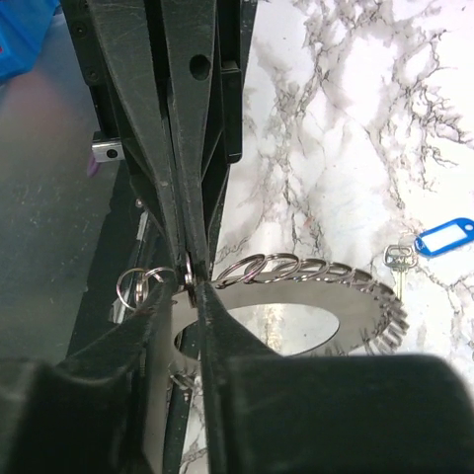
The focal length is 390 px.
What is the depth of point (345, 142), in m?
0.394
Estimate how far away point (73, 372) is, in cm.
7.0
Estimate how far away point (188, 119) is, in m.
0.147
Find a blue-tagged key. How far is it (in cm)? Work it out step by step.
Position in the image: (457, 232)
Edges: (441, 224), (451, 249)
Apparent size = √((451 − 441)² + (249 − 224)²) = 27 px
True size ≈ 2.2 cm
Depth = focal length × true size ÷ apparent size = 390 × 2.2 ÷ 27 = 31.8 cm
